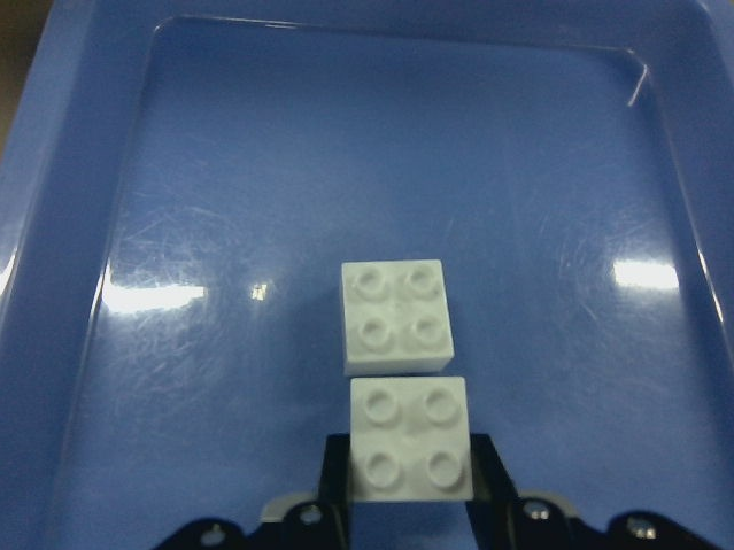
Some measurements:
Given 28 centimetres, is the spot at (x=431, y=374) nearer the camera than that?
yep
Check whether the spot at (x=487, y=277) lies at a greater depth than the held block located at (x=410, y=442).
yep
Give the depth of the loose block located at (x=396, y=315) relative to the camera.
I'd estimate 16.1 centimetres.
how far away is the spot at (x=445, y=32) from the camera in this shot
I'd estimate 23.5 centimetres.
please estimate depth for the spot at (x=491, y=454)
It's 14.2 centimetres away.
For this image, determine the depth of the spot at (x=196, y=466).
Approximately 15.8 centimetres.
What's the depth to the spot at (x=49, y=332)?
Close to 15.8 centimetres.
What distance separates the spot at (x=80, y=296) from the camera?
Around 17.2 centimetres.
